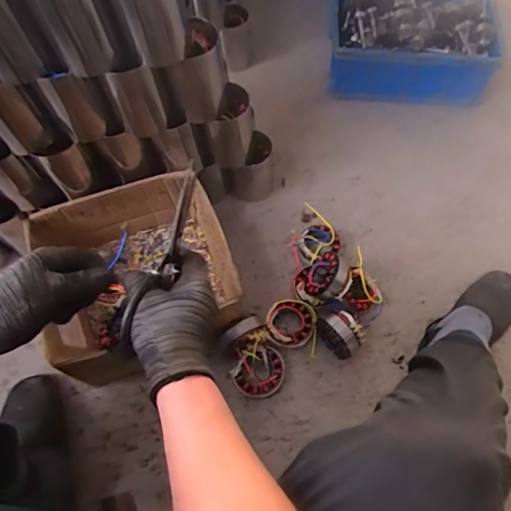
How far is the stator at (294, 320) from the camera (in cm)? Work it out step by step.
Opposite edges: (266, 323), (316, 323)
Physical span ≈ 9.4 cm
Span in pixels = 316 - 266 = 50 px
Focal length ≈ 450 px
Depth = focal length · physical span / span in pixels = 450 · 9.4 / 50 = 84.6 cm
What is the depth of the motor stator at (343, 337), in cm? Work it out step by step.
Opposite edges: (319, 316), (355, 352)
Physical span ≈ 9.2 cm
Span in pixels = √((355 - 319)² + (352 - 316)²) = 51 px
Depth = focal length · physical span / span in pixels = 450 · 9.2 / 51 = 81.2 cm
